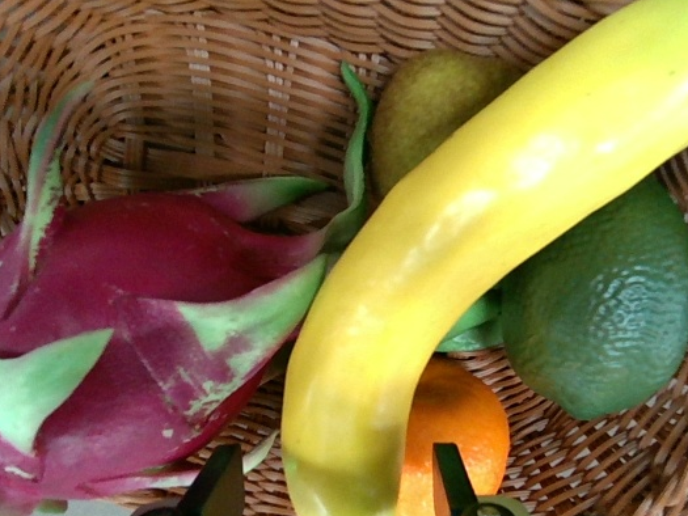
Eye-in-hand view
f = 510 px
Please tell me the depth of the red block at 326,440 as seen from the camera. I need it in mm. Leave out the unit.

not in this picture

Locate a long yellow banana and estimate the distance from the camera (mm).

472,245, 131 millimetres

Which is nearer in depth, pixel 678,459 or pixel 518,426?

pixel 678,459

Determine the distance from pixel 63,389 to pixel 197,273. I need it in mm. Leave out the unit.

49

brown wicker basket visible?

yes

